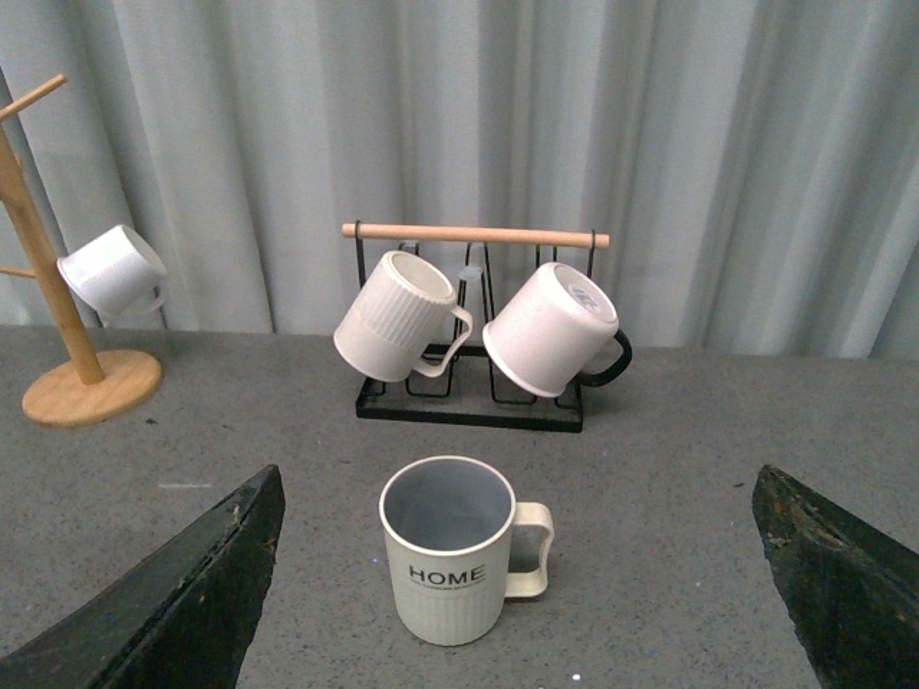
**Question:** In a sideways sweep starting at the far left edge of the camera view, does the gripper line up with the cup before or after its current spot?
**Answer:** Before.

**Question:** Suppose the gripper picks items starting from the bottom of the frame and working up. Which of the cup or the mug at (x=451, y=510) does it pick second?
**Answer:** The cup.

